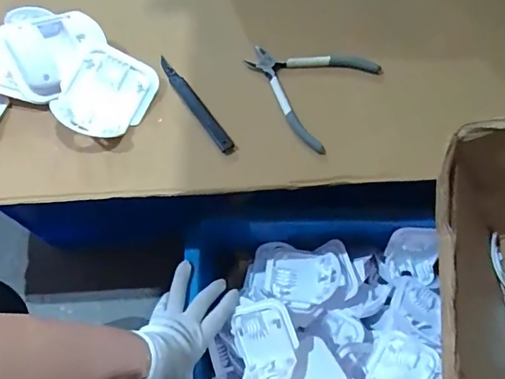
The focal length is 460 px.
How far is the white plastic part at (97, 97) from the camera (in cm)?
50.2
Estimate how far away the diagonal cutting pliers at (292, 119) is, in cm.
52.4
